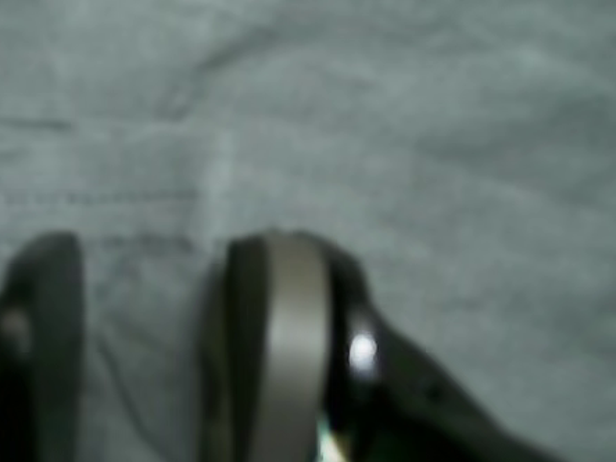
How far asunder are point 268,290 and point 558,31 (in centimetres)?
10.3

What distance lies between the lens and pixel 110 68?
0.135m

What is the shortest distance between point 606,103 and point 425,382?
10.5cm

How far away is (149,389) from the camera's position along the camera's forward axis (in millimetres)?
128

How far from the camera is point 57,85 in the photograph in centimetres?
13.1

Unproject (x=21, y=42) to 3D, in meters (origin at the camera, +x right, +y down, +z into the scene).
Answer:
(-0.050, -0.033, 0.130)

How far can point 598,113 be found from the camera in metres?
0.172

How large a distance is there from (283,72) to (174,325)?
0.052 metres

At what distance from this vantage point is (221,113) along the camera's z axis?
14.2cm

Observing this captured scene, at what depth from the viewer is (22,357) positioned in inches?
3.33

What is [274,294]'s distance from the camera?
0.095m

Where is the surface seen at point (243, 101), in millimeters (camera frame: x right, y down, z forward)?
(-13, -23, 144)

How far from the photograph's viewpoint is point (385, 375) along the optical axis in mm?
90

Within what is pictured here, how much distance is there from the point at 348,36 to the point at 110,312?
70mm

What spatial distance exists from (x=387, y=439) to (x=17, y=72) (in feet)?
0.294

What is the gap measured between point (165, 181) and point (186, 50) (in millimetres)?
25

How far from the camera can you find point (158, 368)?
0.129 meters

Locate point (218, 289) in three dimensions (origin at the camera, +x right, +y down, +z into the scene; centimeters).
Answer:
(-1.7, 1.1, 13.6)
